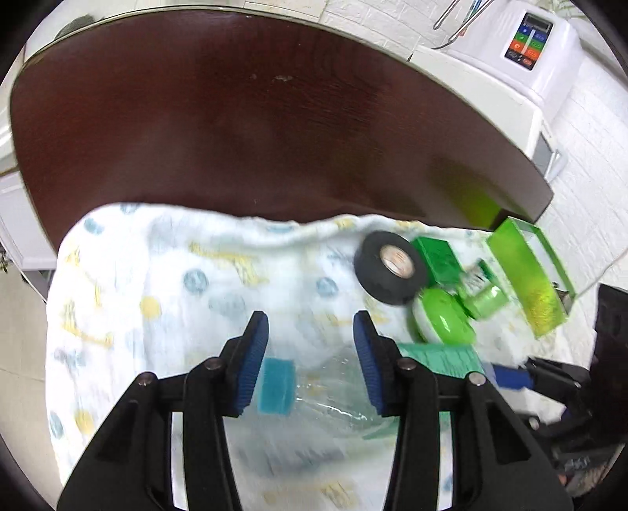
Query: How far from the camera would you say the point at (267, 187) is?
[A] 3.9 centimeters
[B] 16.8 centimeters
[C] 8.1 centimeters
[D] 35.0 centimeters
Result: B
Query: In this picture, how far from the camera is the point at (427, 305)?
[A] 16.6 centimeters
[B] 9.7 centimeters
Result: A
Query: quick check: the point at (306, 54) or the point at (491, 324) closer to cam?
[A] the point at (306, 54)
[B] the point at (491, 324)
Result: A
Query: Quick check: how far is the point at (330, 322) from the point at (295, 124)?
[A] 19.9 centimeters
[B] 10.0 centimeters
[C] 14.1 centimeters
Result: C
